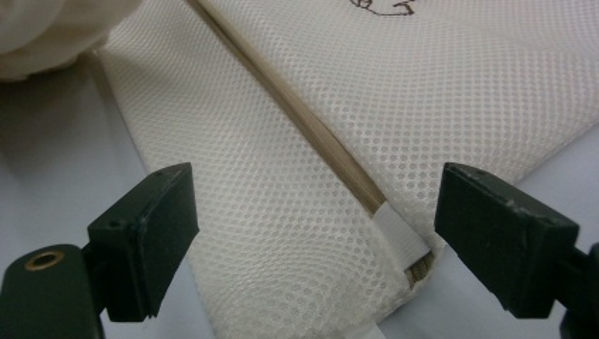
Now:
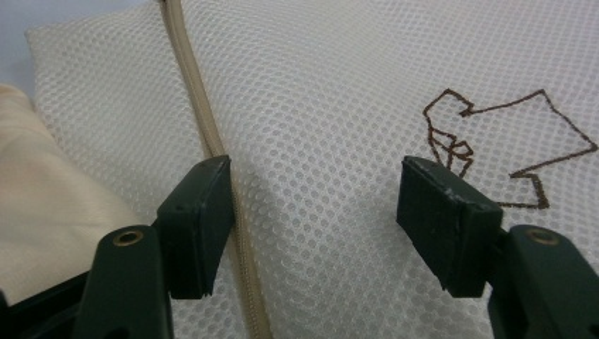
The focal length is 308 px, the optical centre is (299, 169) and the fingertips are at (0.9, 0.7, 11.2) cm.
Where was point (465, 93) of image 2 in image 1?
out of view
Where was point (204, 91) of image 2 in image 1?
[213, 6]
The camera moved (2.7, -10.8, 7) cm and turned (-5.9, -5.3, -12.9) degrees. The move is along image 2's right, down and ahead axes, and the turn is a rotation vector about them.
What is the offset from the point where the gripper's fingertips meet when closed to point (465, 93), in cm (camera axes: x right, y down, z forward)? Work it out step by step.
Match in image 1: out of view, so can't triangulate
Depth ≈ 14.1 cm
Right of the camera = (x − centre x) × depth ÷ focal length = (465 − 299) × 14.1 ÷ 308 = 7.6 cm
Down from the camera = (y − centre y) × depth ÷ focal length = (93 − 169) × 14.1 ÷ 308 = -3.5 cm
Offset = (right, down, depth) − fingertips = (7.6, -3.5, 14.1) − (0.9, 0.7, 11.2) = (6.7, -4.2, 2.9) cm
Is that point where the fingertips would close? no
